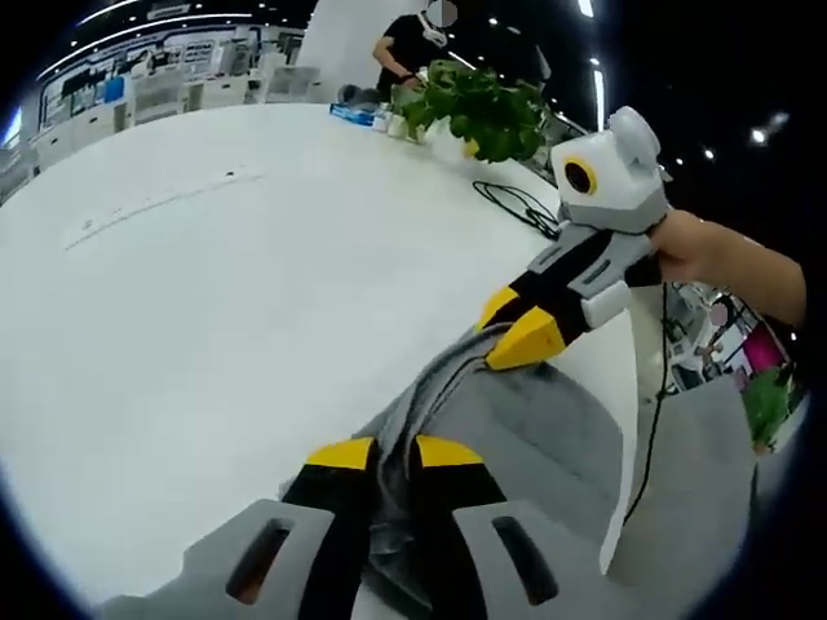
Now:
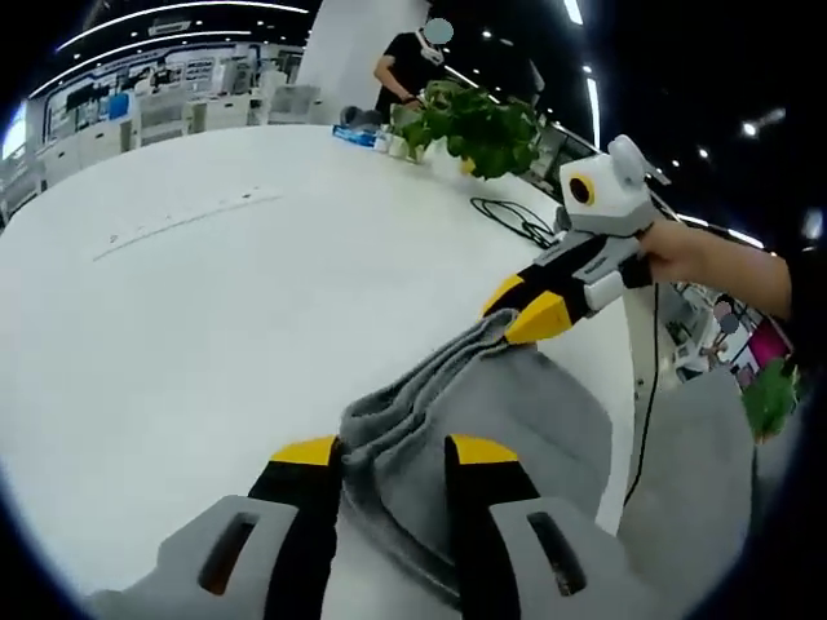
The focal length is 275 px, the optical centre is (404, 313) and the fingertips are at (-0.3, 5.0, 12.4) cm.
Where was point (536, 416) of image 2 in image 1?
[539, 433]
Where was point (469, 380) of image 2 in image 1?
[465, 394]
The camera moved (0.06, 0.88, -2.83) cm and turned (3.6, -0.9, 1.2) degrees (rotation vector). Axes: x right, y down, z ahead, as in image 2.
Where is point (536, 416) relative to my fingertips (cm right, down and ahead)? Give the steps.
In image 1: (539, 433)
Lens distortion: too large to triangulate
Estimated depth ≈ 15.4 cm
Right of the camera ≈ 8.6 cm
Down from the camera ≈ 6.7 cm
Offset = (right, down, depth) - fingertips = (8.6, 6.7, 15.4) - (-0.3, 5.0, 12.4) = (8.9, 1.7, 3.0) cm
Between the fingers? no
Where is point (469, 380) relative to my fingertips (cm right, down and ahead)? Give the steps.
In image 1: (465, 394)
Lens distortion: small
With the camera's turn undone = (465, 394) rotated by (-3.6, 0.9, -1.2) degrees = (473, 412)
Parallax in y = 412 - 380 = 32 px
Pixels from centre = 412 - 313 = 99 px
Depth = (focal length * move down - pixels from centre * move ahead) / parallax = (275 * 0.88 - 99 * (-2.83)) / 32 = (242 - (-280.17)) / 32 = 522.17 / 32 = 16.3 cm
Right of the camera ≈ 4.0 cm
Down from the camera ≈ 4.1 cm
Offset = (right, down, depth) - fingertips = (4.0, 4.1, 16.3) - (-0.3, 5.0, 12.4) = (4.3, -0.9, 3.9) cm
Between the fingers? no
